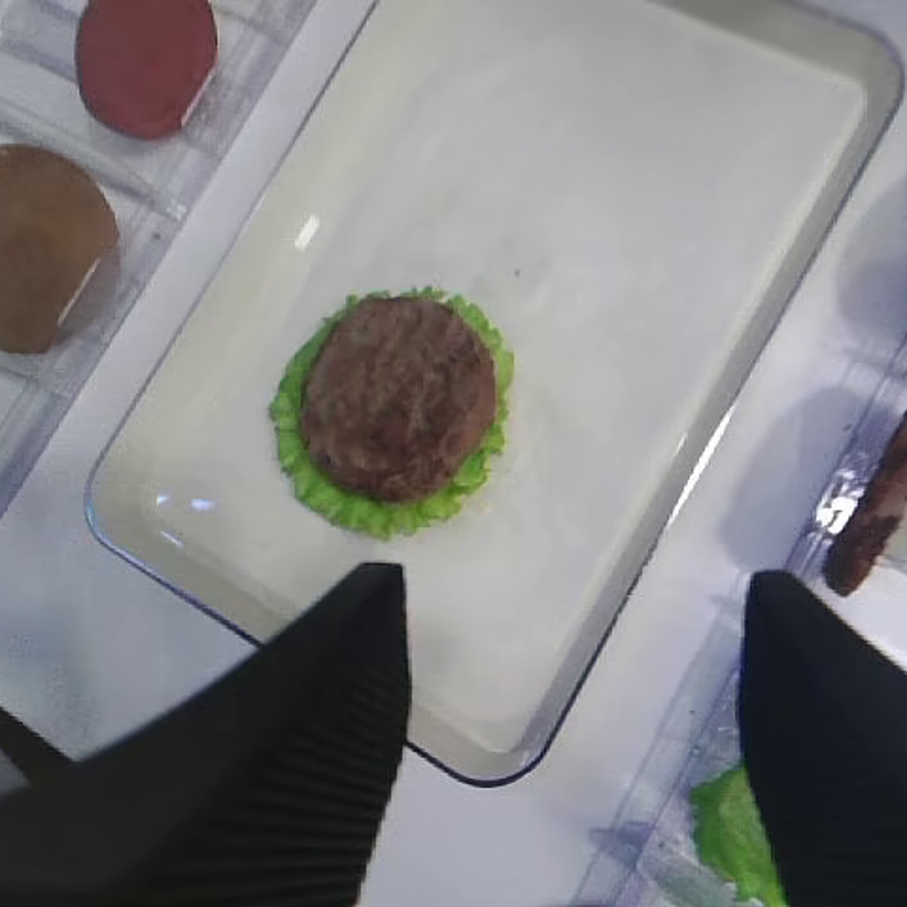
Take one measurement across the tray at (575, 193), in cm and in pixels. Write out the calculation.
Actual size ~ 24.5 cm
Edge pixels: (268, 191), (711, 432)
Size in pixels = sqrt((711 - 268)**2 + (432 - 191)**2) = 504 px
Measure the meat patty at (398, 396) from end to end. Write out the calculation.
Actual size ~ 8.9 cm
Edge pixels: (329, 476), (463, 322)
Size in pixels = sqrt((463 - 329)**2 + (476 - 322)**2) = 204 px
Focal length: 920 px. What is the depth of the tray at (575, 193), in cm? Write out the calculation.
Distance = focal length * actual size / size in pixels = 920 * 24.5 / 504 = 44.7 cm
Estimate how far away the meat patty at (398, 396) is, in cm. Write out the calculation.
Distance = focal length * actual size / size in pixels = 920 * 8.9 / 204 = 40.1 cm
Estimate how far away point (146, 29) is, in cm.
44.9
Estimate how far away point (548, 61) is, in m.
0.460
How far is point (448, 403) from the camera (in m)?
0.398
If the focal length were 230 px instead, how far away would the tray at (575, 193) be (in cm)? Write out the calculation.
Distance = focal length * actual size / size in pixels = 230 * 24.5 / 504 = 11.2 cm
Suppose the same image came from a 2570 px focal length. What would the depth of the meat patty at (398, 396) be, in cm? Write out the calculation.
Distance = focal length * actual size / size in pixels = 2570 * 8.9 / 204 = 112.1 cm
